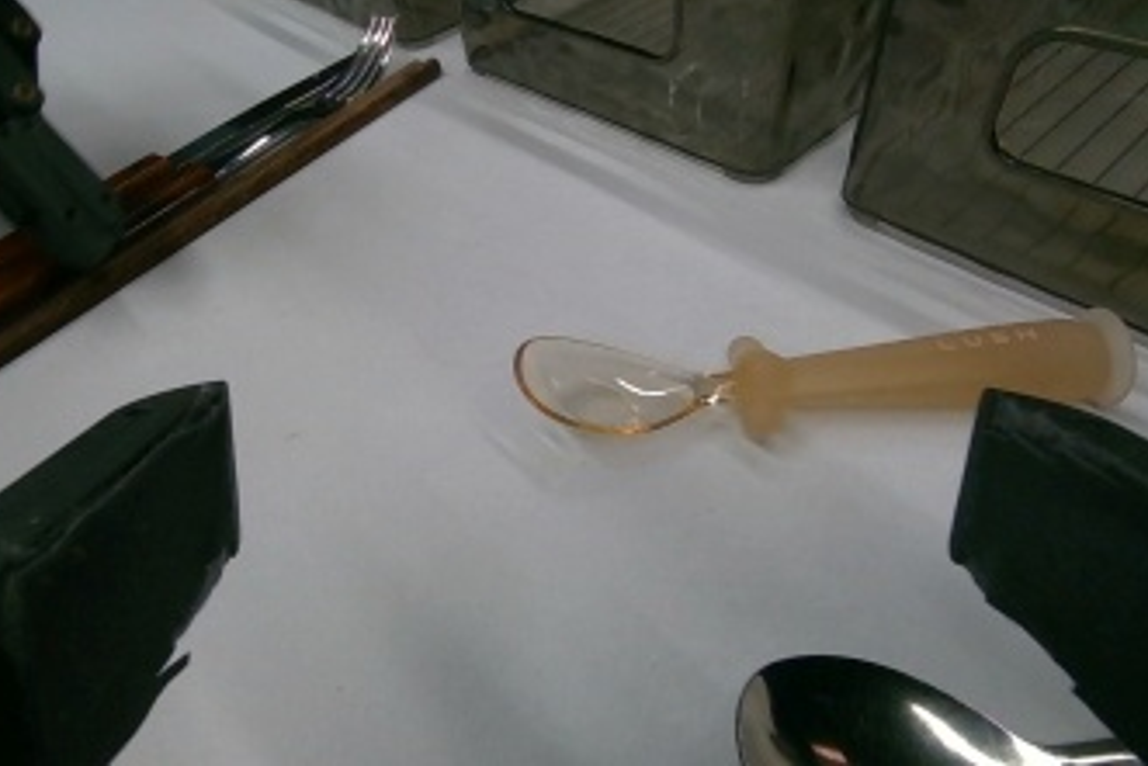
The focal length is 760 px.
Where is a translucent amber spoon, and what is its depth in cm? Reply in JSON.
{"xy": [612, 393], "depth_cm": 18.1}
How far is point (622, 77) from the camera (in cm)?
24.7
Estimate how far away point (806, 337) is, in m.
0.186
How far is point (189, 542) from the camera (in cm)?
7.5
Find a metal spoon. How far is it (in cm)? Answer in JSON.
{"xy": [830, 708], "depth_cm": 11.2}
